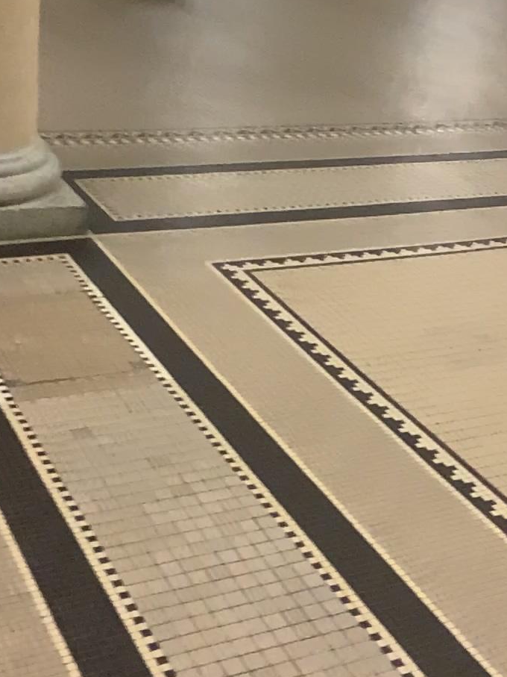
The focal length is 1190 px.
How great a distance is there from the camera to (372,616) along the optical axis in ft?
7.84

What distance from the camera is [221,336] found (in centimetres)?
351

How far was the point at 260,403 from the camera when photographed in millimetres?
3156

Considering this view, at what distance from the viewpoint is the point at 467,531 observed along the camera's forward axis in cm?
271

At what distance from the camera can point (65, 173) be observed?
15.1 ft

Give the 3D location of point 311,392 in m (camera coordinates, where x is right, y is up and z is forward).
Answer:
(0.16, -0.15, 3.25)

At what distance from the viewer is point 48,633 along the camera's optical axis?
7.40 ft

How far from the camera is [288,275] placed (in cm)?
401

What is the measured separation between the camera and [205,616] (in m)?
2.35

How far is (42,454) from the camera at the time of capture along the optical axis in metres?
2.82
